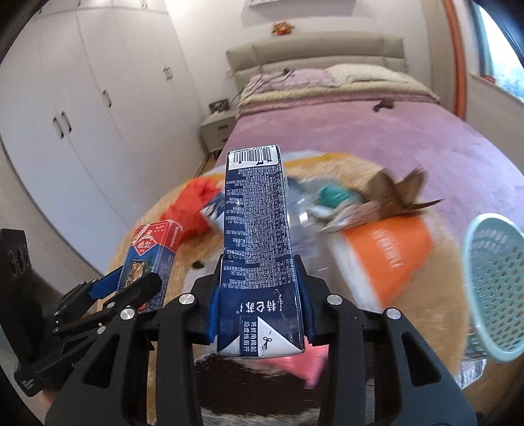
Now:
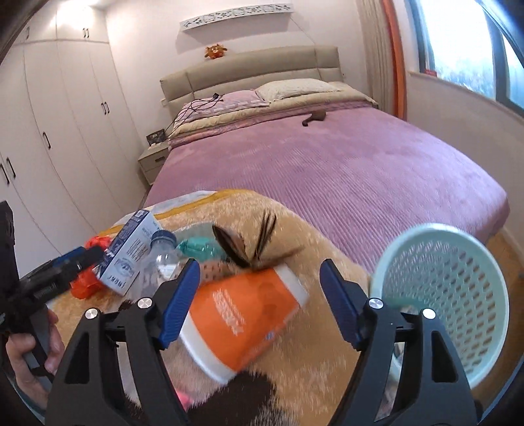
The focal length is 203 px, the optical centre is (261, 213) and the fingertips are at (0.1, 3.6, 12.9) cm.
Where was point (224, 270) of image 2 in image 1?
[381, 212]
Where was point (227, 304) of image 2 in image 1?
[391, 240]
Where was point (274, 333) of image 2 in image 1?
[415, 271]
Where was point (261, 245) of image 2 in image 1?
[416, 193]
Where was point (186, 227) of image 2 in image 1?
[306, 180]
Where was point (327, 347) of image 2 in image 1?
[443, 291]
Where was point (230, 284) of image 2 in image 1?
[390, 223]
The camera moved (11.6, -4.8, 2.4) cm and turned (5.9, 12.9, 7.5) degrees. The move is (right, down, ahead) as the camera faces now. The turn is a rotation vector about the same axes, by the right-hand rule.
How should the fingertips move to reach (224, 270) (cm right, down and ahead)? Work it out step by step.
In image 1: (381, 212)
Lens distortion: too large to triangulate
Estimated depth ≈ 18.4 cm
Right of the camera ≈ -3.5 cm
Down from the camera ≈ 5.4 cm
Offset = (right, down, depth) − fingertips = (-3.5, 5.4, 18.4) − (0.1, 3.6, 12.9) = (-3.6, 1.8, 5.5) cm
Between the fingers? no
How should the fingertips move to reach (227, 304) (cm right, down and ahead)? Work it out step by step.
In image 1: (391, 240)
Lens distortion: too large to triangulate
Estimated depth ≈ 15.7 cm
Right of the camera ≈ -2.9 cm
Down from the camera ≈ 7.8 cm
Offset = (right, down, depth) − fingertips = (-2.9, 7.8, 15.7) − (0.1, 3.6, 12.9) = (-3.0, 4.2, 2.8) cm
Between the fingers? no
